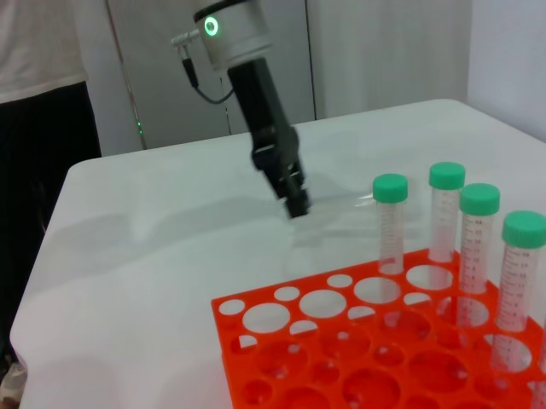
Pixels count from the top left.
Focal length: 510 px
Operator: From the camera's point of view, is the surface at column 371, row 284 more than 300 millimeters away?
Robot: yes
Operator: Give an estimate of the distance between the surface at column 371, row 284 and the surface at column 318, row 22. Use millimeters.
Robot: ~1317 millimeters
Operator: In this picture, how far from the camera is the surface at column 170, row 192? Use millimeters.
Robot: ~641 millimeters
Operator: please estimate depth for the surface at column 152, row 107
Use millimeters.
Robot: ~1822 millimeters
